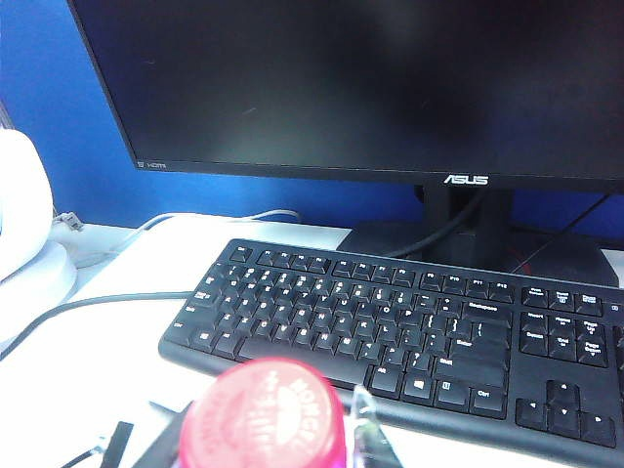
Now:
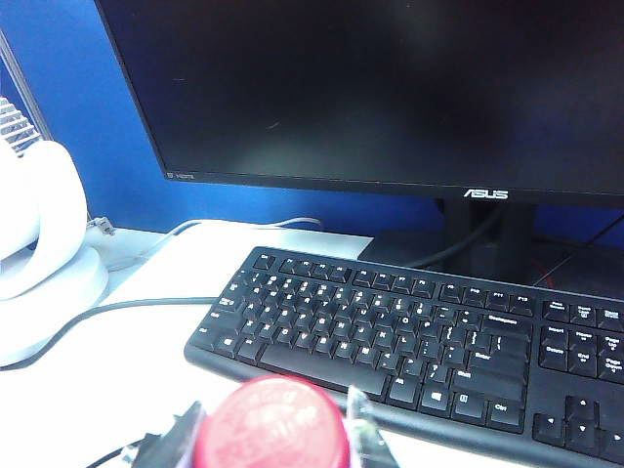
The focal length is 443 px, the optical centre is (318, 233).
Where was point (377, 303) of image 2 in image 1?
[357, 293]
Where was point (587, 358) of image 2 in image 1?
[566, 342]
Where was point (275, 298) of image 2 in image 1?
[254, 290]
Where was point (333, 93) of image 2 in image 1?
[312, 76]
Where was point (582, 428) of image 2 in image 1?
[564, 411]
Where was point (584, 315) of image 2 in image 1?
[562, 300]
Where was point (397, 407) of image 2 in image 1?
[380, 397]
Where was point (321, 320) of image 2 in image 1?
[301, 312]
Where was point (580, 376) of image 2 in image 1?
[560, 360]
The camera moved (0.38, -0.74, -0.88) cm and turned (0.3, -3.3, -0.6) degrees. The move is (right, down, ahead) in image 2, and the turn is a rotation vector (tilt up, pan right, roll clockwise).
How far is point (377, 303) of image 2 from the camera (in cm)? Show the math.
In image 1: (357, 293)
Lens distortion: small
Corrected for the turn = (357, 293) rotated by (-0.3, 3.3, 0.6) degrees = (382, 296)
Disparity in y = 296 - 303 = -7 px, too small to triangulate
Depth by eye ≈ 40.2 cm
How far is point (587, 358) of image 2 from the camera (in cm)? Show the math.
In image 1: (566, 342)
Lens distortion: small
Corrected for the turn = (566, 342) rotated by (-0.3, 3.3, 0.6) degrees = (600, 351)
Disparity in x = 600 - 587 = 13 px
Pixels from centre = 600 - 318 = 282 px
Depth = (focal length * move right - pixels from centre * move ahead) / disparity = (443 * 0.38 - 282 * (-0.88)) / 13 = (168.34 - (-248.16)) / 13 = 416.5 / 13 = 32.0 cm
